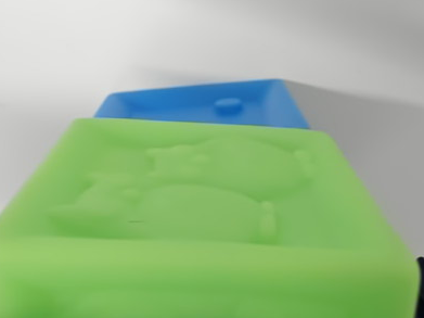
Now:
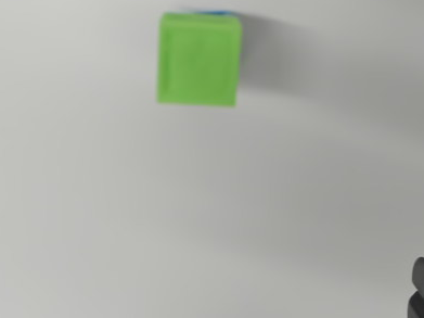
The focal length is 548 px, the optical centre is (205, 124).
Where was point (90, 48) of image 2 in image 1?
out of view
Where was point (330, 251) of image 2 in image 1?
out of view
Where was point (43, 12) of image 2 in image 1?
out of view
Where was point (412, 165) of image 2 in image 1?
out of view
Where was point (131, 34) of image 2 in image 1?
[19, 136]
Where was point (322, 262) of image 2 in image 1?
out of view
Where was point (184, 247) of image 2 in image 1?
out of view
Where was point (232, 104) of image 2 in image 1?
out of view
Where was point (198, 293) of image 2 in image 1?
out of view
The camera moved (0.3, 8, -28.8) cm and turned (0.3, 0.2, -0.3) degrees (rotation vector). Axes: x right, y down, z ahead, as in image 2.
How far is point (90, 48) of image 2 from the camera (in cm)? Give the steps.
Same point in image 1: out of view, so can't triangulate
Estimated depth ≈ 46.4 cm
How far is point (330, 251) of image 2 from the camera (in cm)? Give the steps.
Same point in image 1: out of view, so can't triangulate
Estimated depth ≈ 51.7 cm
